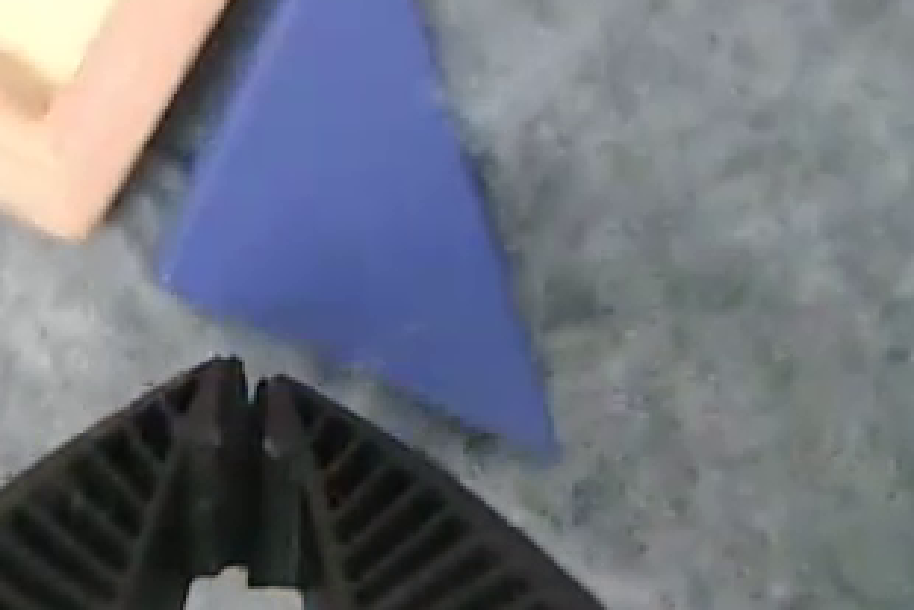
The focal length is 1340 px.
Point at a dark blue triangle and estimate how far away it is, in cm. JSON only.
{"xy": [346, 184], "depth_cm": 13.9}
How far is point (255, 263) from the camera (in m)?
0.141
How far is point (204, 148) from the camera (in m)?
0.140
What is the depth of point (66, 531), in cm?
10.3
